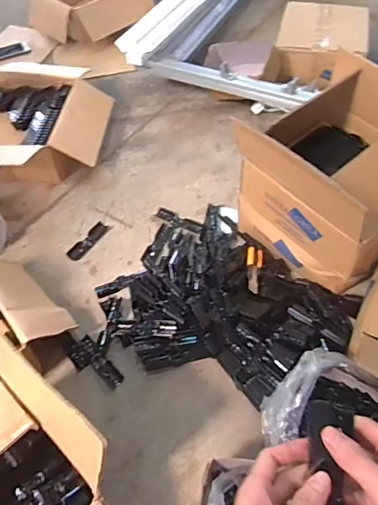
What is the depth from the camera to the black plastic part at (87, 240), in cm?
122.1
